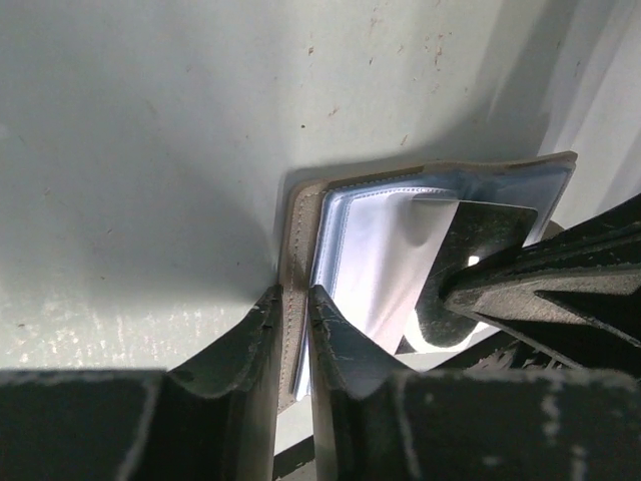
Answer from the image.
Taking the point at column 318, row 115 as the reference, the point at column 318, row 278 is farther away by 2.5 cm.
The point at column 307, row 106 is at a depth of 12.1 cm.
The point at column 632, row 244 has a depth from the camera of 16.0 cm.
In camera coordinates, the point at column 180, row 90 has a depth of 9.7 cm.
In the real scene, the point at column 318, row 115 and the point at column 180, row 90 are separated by 4.2 cm, point to point.
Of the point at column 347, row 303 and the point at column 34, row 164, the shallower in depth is the point at column 34, row 164.
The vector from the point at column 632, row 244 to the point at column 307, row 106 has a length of 12.8 cm.
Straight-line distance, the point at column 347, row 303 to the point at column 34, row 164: 11.5 cm.
